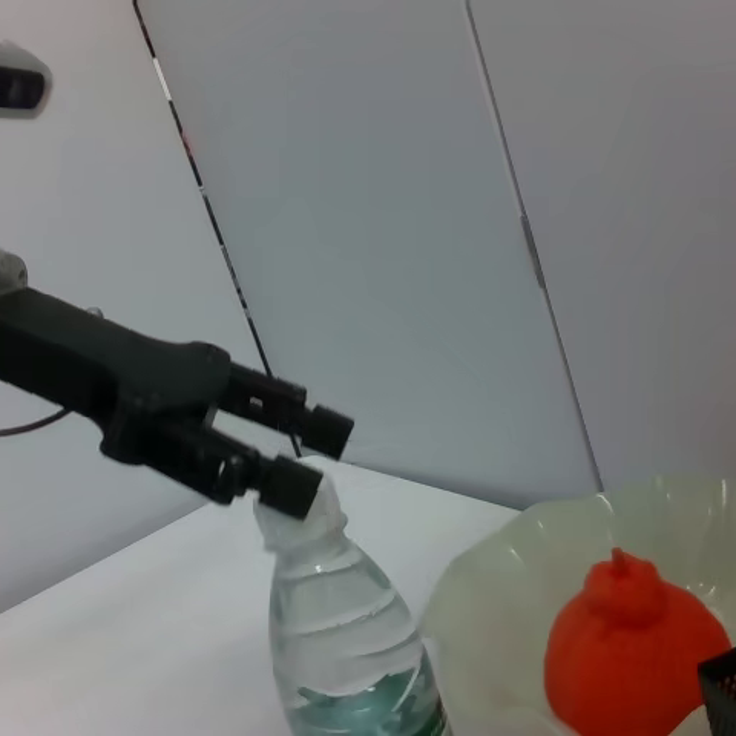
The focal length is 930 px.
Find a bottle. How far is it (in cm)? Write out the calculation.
Location: (339, 644)
Edge pixels: (269, 638), (403, 600)
Size in the image = √((403 − 269)² + (638 − 600)²) = 139 px
True size ≈ 5.3 cm
Depth = focal length × true size ÷ size in the image = 930 × 5.3 ÷ 139 = 35.5 cm
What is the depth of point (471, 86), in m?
0.560
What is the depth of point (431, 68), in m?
0.580
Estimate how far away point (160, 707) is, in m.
0.587
